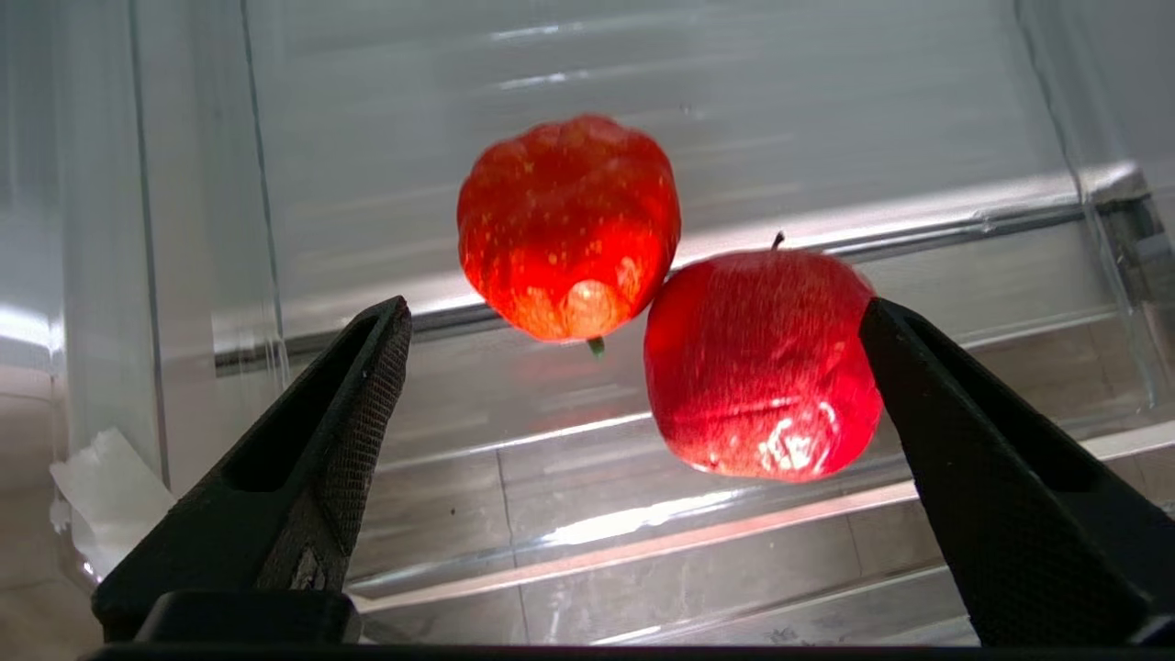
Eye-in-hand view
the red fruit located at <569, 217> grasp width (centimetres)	7.3
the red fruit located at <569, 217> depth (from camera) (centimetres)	18.2
